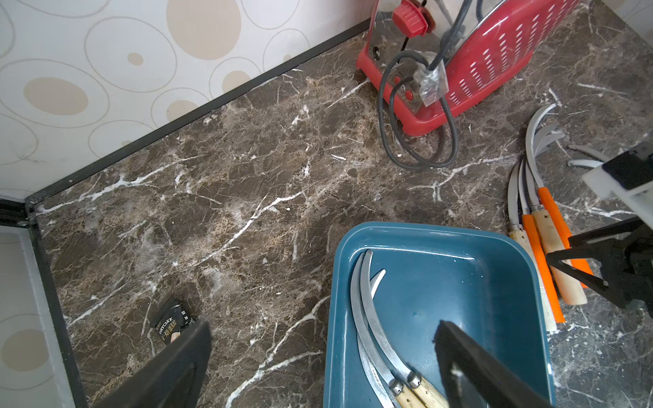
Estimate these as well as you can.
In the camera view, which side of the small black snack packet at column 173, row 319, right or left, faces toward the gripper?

right

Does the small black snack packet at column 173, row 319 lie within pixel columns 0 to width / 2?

yes

